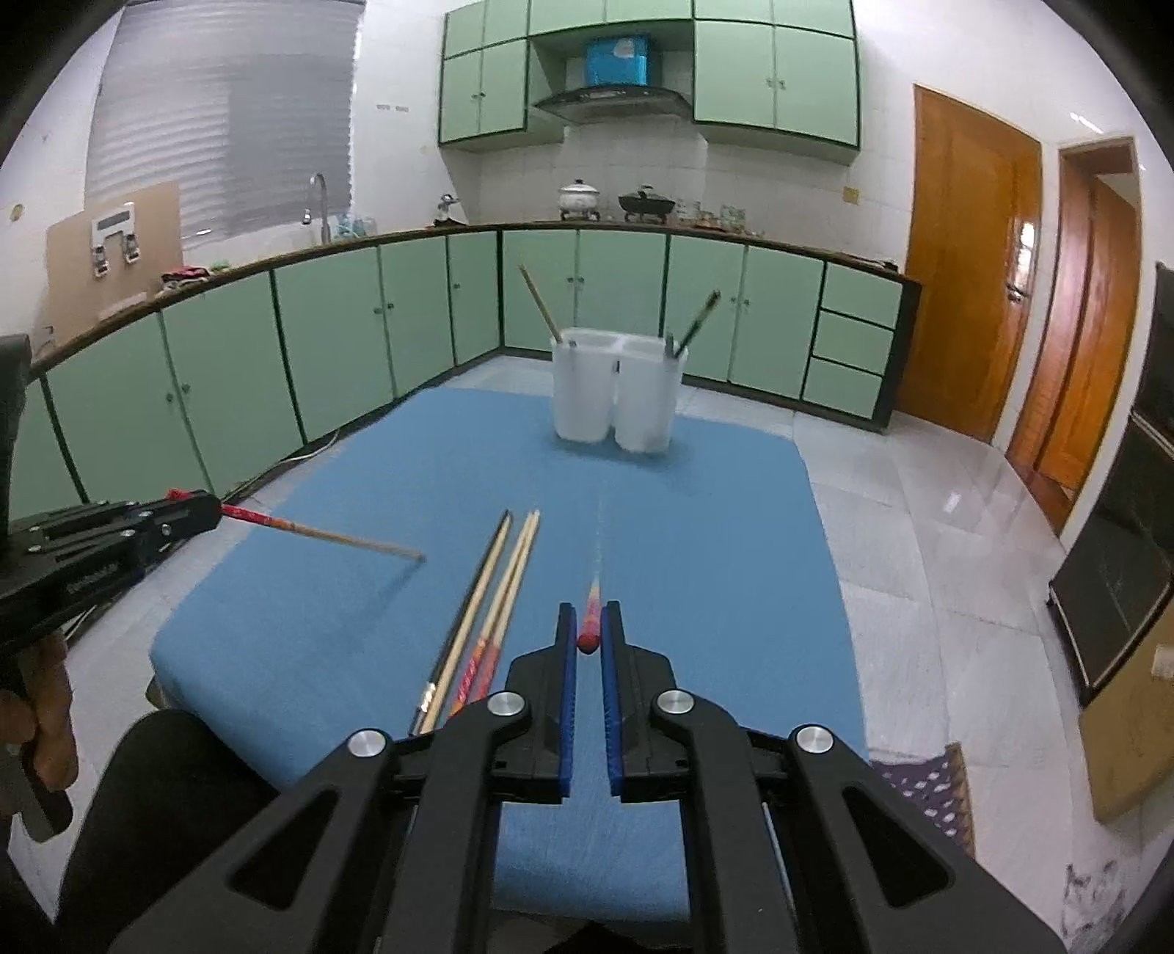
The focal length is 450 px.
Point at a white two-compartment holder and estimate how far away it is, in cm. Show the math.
Position in the image: (621, 390)
Opposite edges: (553, 378), (675, 400)
Apparent size = √((675 - 553)² + (400 - 378)²) = 124 px
True size ≈ 14.3 cm
Depth = focal length × true size / apparent size = 450 × 14.3 / 124 = 51.9 cm
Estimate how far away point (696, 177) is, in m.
2.002
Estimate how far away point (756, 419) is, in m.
1.893
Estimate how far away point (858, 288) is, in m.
1.561
